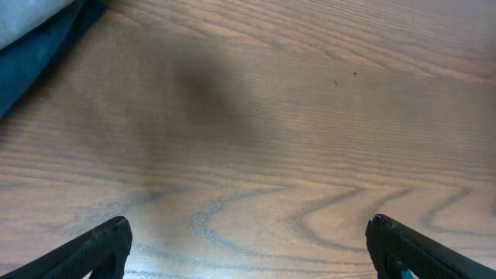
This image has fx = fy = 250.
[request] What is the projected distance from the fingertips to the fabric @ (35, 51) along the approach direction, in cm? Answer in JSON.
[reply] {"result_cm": 13.4}
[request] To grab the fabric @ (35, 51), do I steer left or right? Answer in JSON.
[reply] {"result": "left"}
